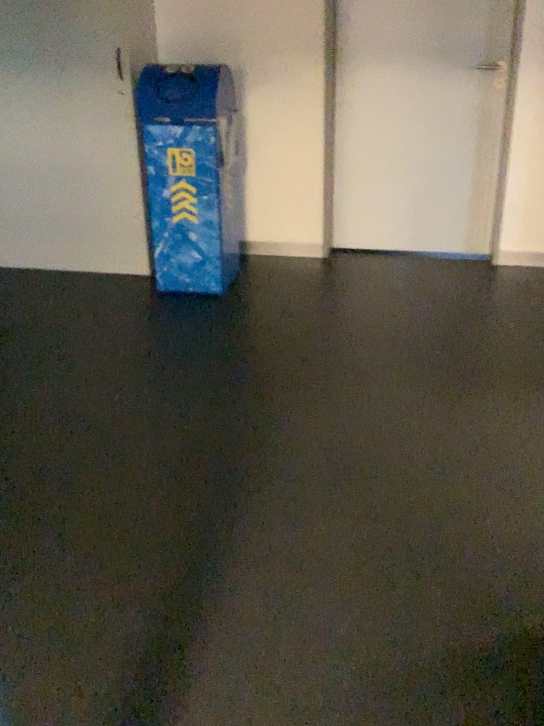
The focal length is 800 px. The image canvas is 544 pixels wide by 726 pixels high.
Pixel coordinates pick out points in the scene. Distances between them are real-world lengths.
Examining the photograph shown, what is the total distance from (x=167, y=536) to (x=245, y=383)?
0.96 meters

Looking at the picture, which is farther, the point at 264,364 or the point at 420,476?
the point at 264,364

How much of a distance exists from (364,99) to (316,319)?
134 cm

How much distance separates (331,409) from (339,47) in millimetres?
2143

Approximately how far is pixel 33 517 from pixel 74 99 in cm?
234

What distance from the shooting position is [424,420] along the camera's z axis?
2.90 metres

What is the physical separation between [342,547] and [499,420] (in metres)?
0.91

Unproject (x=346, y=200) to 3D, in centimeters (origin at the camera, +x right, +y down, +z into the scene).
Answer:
(42, -92, 446)

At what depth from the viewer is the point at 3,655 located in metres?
1.94

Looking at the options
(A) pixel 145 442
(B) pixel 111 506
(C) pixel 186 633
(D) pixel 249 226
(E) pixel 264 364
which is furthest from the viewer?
(D) pixel 249 226

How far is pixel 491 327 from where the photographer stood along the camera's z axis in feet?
11.8

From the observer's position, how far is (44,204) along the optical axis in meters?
4.23

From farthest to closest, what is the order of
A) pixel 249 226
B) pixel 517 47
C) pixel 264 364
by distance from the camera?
pixel 249 226 > pixel 517 47 > pixel 264 364

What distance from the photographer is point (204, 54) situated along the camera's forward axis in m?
4.11

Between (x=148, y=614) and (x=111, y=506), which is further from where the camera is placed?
(x=111, y=506)

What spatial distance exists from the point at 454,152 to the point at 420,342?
4.38ft

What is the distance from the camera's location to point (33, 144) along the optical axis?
4081 millimetres

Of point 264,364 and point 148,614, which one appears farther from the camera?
point 264,364

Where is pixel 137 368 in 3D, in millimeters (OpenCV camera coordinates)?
(-557, 22, 3313)

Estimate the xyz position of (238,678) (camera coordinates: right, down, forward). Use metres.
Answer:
(-0.08, 0.72, 1.88)

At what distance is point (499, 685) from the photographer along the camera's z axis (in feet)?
6.07

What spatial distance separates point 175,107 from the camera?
364 centimetres

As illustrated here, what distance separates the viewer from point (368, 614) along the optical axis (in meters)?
2.06
